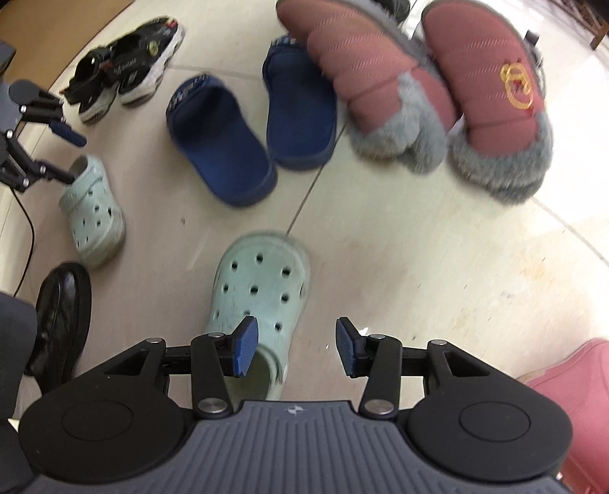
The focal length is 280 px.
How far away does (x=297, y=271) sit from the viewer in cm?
21.6

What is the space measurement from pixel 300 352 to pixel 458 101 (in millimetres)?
258

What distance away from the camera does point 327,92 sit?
250 mm

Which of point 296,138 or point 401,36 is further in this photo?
point 296,138

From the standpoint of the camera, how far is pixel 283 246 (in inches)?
8.58

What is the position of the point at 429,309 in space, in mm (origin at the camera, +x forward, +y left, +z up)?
(232, -117, -52)

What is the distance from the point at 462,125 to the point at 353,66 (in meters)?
0.113

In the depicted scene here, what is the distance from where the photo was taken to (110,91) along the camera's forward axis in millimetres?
326

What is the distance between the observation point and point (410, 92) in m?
0.167

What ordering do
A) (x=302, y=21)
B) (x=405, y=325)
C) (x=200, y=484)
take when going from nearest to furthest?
(x=200, y=484) → (x=302, y=21) → (x=405, y=325)

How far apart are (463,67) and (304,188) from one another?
0.180 metres

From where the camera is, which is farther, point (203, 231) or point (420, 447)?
point (203, 231)

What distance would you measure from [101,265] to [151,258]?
3.34 inches

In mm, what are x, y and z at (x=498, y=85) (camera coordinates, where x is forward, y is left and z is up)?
(142, -147, 123)

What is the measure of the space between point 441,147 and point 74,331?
1.416 feet

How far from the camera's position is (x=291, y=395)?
0.779ft

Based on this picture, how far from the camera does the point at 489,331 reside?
0.220m

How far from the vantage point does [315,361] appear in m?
0.239

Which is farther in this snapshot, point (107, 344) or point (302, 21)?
point (107, 344)

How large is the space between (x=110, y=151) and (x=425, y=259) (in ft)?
1.376

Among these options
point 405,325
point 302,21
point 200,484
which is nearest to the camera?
point 200,484

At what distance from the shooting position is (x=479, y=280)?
0.228m

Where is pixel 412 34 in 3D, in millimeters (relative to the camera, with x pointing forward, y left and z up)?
(285, -160, 307)
